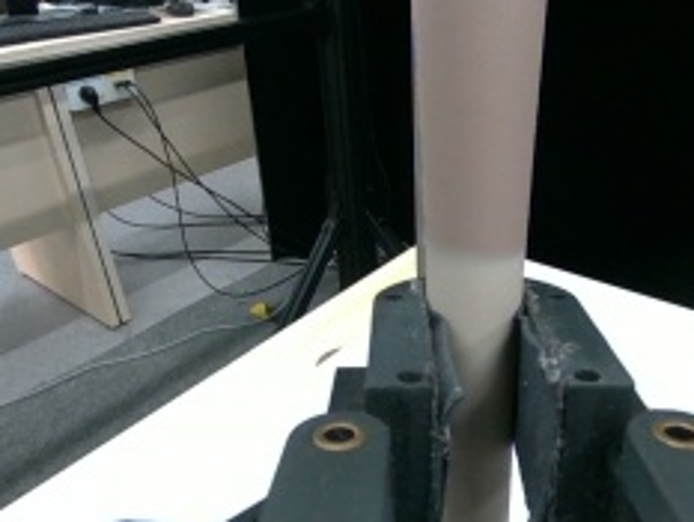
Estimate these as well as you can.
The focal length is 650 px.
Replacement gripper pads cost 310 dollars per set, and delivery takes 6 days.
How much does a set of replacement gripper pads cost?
A set of replacement gripper pads costs 310 dollars.

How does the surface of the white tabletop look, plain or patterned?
Mostly plain white

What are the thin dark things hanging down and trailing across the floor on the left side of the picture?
Black cables

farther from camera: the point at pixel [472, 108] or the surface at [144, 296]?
The surface at [144, 296].

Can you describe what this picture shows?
A dark two-fingered gripper holds a pale upright cylinder above a white table, with a desk and loose cables in the background.

